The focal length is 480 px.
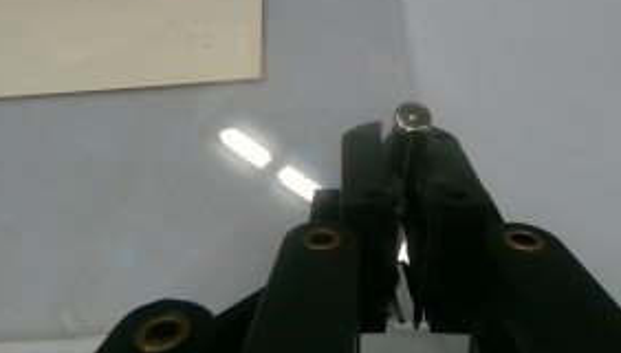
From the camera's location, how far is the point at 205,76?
0.592 ft

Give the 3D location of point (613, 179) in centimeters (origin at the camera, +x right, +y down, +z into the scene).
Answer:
(9.7, 0.1, 14.6)

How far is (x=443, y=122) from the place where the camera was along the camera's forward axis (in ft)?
0.533

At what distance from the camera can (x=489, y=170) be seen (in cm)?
15.1

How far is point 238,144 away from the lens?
6.39 inches

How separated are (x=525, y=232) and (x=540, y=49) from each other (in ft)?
0.439

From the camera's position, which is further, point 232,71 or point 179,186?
point 232,71

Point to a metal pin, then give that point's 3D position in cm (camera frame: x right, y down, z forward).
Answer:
[410,120], at (2.0, -1.1, 9.3)

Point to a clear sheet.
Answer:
[104,210]

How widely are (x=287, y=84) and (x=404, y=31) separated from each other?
0.054 meters

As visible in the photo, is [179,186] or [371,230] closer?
[371,230]

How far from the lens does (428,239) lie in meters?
0.080

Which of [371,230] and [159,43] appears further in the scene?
[159,43]

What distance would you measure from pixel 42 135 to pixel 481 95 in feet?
0.504

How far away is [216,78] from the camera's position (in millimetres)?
180

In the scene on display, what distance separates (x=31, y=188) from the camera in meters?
0.158

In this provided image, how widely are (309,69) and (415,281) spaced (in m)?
0.110

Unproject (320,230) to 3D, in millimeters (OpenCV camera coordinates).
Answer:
(2, 8, 76)

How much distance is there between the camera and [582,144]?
0.504 feet
